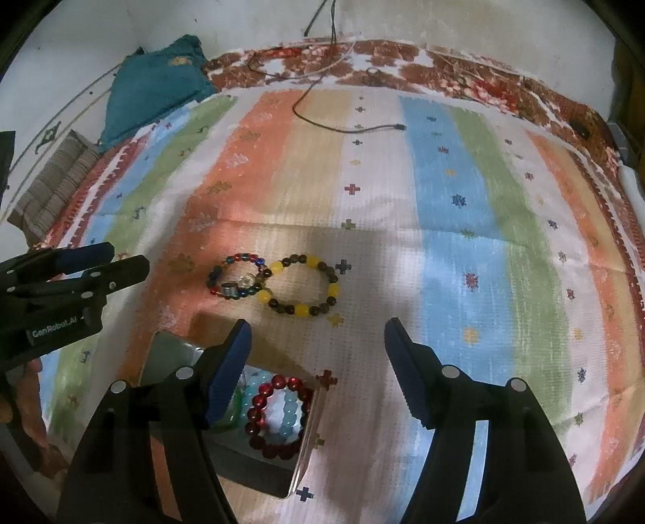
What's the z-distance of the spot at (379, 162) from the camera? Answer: 33.2 cm
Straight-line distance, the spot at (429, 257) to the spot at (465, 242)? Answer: 5.5 cm
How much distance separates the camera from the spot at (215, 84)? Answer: 56.6 cm
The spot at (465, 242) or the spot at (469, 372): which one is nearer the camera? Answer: the spot at (469, 372)
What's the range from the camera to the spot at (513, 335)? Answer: 20.0 cm
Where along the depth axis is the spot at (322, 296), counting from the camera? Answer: 24.4 cm
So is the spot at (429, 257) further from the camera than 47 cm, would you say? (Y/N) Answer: N
